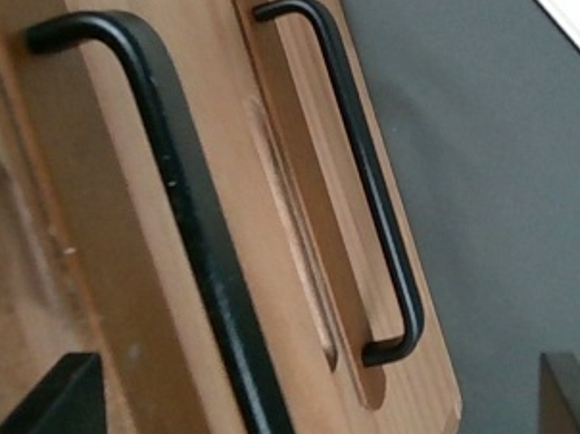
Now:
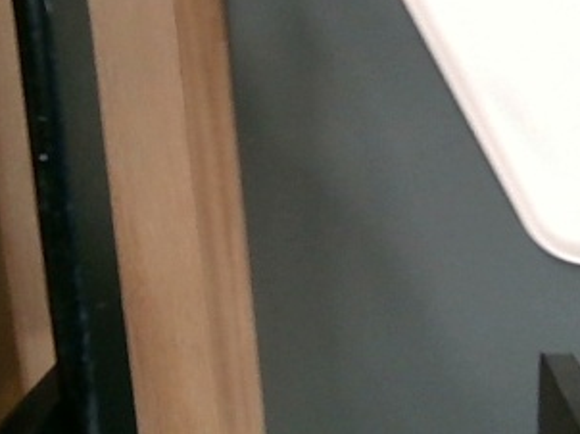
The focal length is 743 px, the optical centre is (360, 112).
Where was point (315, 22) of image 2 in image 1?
[432, 10]
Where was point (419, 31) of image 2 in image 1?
out of view
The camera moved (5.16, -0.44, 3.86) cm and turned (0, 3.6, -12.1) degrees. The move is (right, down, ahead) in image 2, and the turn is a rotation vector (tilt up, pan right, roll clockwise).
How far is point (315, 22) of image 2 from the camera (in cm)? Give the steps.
Match in image 1: (432, 10)
Lens distortion: small
Without the rotation = (432, 10) rotated by (0, -3.6, 12.1) degrees = (405, 23)
Shift in x = 405 - 315 = 90 px
Pixels from centre = 405 - 360 = 45 px
Depth = (focal length * move right - pixels from centre * move ahead) / shift = (743 * 5.16 - 45 * 3.86) / 90 = (3833.88 - 173.7) / 90 = 3660.18 / 90 = 40.7 cm
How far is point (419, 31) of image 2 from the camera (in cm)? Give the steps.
Match in image 1: out of view, so can't triangulate
Depth by eye: about 38.9 cm
